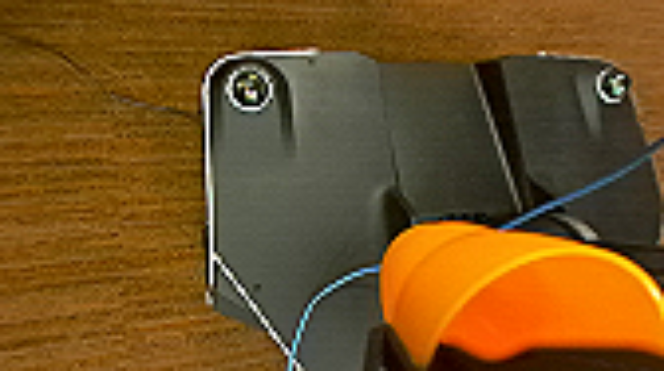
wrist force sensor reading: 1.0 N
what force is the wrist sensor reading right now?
the wrist force sensor reads 1.0 N.
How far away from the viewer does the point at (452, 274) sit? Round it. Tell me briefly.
Maybe 12 centimeters.
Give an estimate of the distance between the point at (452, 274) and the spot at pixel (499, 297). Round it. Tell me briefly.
roughly 6 centimeters
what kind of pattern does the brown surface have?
it has a streaky wood-grain pattern.
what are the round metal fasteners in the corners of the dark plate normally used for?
they look like screws, which are normally used to hold parts together.
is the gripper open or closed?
can't tell from this view
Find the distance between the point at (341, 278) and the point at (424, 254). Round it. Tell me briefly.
28 centimeters or so.
